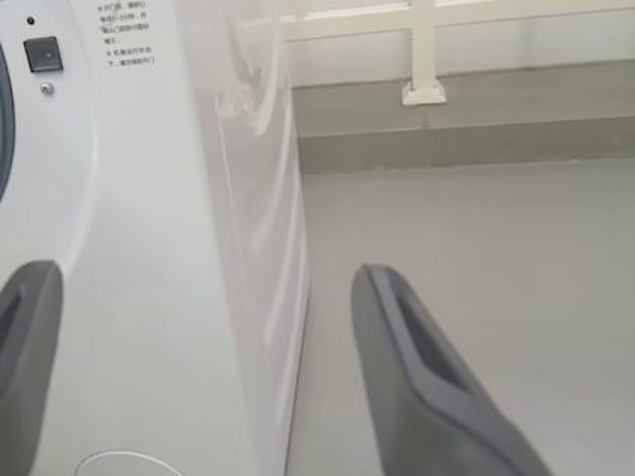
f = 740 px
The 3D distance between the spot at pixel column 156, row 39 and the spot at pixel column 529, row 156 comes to 91.5 cm.
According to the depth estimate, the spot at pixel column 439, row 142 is 118.9 cm from the camera.
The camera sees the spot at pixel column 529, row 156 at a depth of 120.5 cm.
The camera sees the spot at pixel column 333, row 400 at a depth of 78.0 cm.
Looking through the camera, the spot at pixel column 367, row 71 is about 125.9 cm away.
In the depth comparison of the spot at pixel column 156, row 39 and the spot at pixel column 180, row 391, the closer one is the spot at pixel column 156, row 39.
